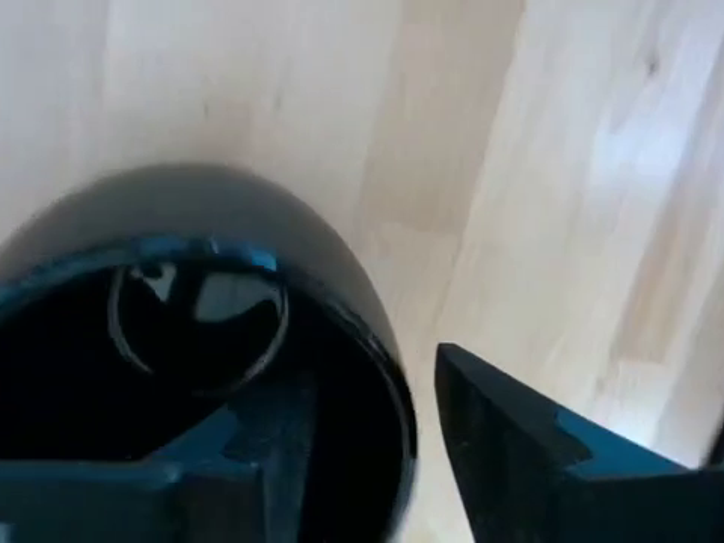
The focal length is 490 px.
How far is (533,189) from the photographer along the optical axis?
0.695ft

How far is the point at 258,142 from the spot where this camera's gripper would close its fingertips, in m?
0.101

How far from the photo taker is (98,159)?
0.160m

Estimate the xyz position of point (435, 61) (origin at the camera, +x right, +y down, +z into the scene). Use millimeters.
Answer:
(27, -79, 186)

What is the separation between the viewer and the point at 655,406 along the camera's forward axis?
0.267 m

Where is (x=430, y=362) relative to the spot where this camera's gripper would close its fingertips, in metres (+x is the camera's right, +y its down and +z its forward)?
(0.028, 0.020, 0.109)

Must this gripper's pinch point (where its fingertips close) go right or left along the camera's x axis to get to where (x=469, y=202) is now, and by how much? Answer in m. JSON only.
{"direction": "right", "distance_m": 0.041}

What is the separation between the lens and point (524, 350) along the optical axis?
23.2cm

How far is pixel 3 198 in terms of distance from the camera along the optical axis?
0.504 feet

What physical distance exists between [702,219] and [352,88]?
183 millimetres

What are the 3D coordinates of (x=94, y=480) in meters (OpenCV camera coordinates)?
(-0.019, 0.015, 0.034)

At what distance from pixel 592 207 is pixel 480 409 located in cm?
17.1

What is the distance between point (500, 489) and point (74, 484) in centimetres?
6.2

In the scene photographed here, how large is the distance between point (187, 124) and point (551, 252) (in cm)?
16.1

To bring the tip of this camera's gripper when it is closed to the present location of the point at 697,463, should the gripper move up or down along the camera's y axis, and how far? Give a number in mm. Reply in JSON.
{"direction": "down", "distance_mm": 90}

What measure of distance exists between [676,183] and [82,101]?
0.250 metres

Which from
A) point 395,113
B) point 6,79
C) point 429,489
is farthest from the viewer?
point 429,489

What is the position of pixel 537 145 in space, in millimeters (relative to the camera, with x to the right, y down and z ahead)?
(72, -52, 207)

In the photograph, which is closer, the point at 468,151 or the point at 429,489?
the point at 468,151

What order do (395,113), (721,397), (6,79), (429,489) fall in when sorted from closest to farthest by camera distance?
(6,79) < (395,113) < (429,489) < (721,397)

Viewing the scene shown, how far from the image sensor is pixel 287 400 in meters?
0.076

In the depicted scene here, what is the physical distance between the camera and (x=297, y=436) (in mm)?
79

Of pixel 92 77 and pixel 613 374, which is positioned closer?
pixel 92 77

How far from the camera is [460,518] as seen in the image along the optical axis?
247 mm

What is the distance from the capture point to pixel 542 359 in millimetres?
236

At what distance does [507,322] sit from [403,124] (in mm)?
100

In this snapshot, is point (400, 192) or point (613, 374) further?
point (613, 374)
